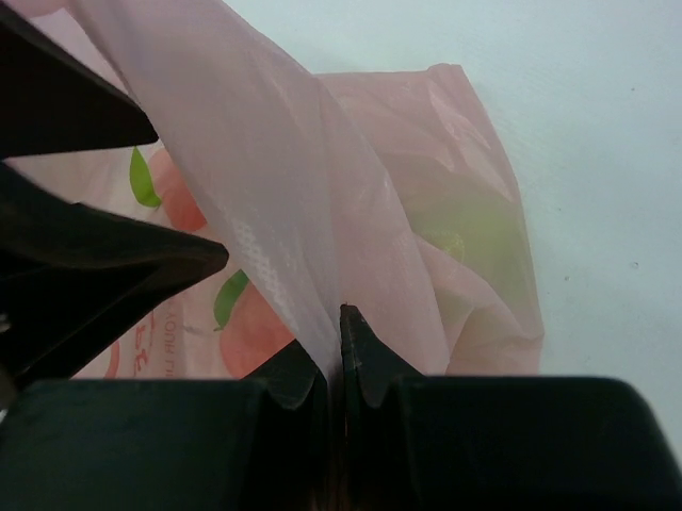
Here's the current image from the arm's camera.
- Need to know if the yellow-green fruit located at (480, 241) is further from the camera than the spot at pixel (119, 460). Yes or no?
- Yes
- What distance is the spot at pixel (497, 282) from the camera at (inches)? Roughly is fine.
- 10 inches
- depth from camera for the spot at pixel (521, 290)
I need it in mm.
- 253 millimetres
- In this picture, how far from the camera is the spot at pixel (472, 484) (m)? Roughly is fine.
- 0.03 metres
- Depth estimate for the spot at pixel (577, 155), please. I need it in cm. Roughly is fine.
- 26 centimetres
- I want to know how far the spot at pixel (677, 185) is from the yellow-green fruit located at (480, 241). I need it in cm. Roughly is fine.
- 12 centimetres
